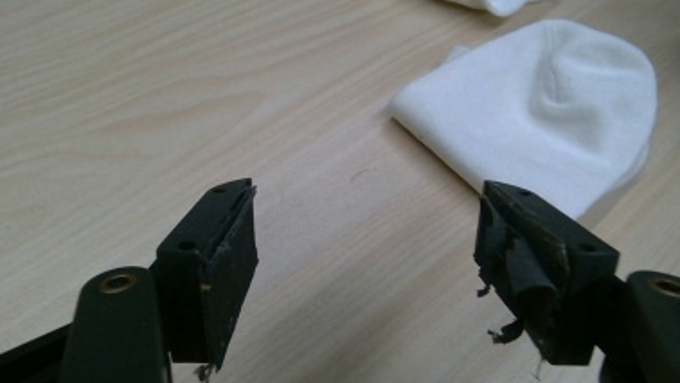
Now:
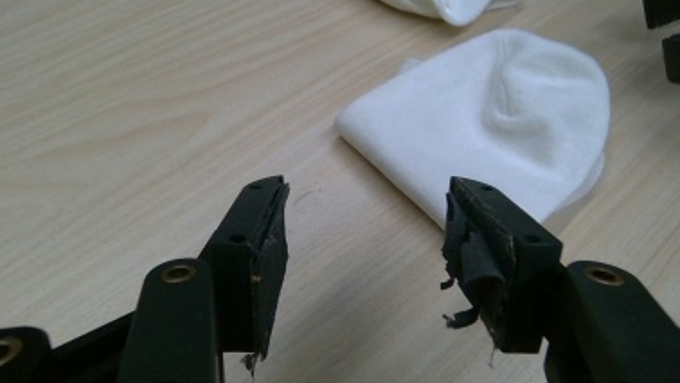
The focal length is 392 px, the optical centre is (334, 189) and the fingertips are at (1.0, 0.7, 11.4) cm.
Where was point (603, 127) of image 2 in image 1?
[650, 116]
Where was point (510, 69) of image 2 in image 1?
[559, 57]
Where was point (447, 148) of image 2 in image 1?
[497, 132]
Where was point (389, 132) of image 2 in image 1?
[444, 114]
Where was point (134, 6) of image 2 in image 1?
out of view
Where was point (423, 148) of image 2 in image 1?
[476, 130]
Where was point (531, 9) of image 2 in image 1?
[569, 3]
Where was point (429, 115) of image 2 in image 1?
[480, 100]
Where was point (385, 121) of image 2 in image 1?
[439, 104]
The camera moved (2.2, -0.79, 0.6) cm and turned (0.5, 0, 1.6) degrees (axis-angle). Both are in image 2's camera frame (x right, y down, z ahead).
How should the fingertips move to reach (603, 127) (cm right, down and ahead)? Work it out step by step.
Same point in image 1: (650, 116)
Lens distortion: small
Corrected for the turn = (650, 116) rotated by (-0.5, 0, -1.6) degrees = (647, 111)
Disparity in x = 647 - 603 = 44 px
Pixels from centre = 647 - 334 = 313 px
Depth = (focal length * move right - pixels from centre * move ahead) / disparity = (392 * 2.2 - 313 * 0.6) / 44 = (862.4 - 187.8) / 44 = 674.6 / 44 = 15.3 cm
Right of the camera = (x - centre x) * depth / focal length = (603 - 334) * 15.3 / 392 = 10.5 cm
Down from the camera = (y - centre y) * depth / focal length = (127 - 189) * 15.3 / 392 = -2.4 cm
Offset = (right, down, depth) - fingertips = (10.5, -2.4, 15.3) - (1.0, 0.7, 11.4) = (9.5, -3.1, 3.9) cm
Would the fingertips close on that exact spot? no
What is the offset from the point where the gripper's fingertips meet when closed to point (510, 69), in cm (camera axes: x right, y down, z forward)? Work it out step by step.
Same point in image 1: (559, 57)
Lens distortion: small
Corrected for the turn = (559, 57) rotated by (-0.5, 0, -1.6) degrees = (555, 55)
Disparity in x = 555 - 510 = 45 px
Pixels from centre = 555 - 334 = 221 px
Depth = (focal length * move right - pixels from centre * move ahead) / disparity = (392 * 2.2 - 221 * 0.6) / 45 = (862.4 - 132.6) / 45 = 729.8 / 45 = 16.2 cm
Right of the camera = (x - centre x) * depth / focal length = (510 - 334) * 16.2 / 392 = 7.3 cm
Down from the camera = (y - centre y) * depth / focal length = (69 - 189) * 16.2 / 392 = -5.0 cm
Offset = (right, down, depth) - fingertips = (7.3, -5.0, 16.2) - (1.0, 0.7, 11.4) = (6.3, -5.7, 4.8) cm
Would the fingertips close on that exact spot? no
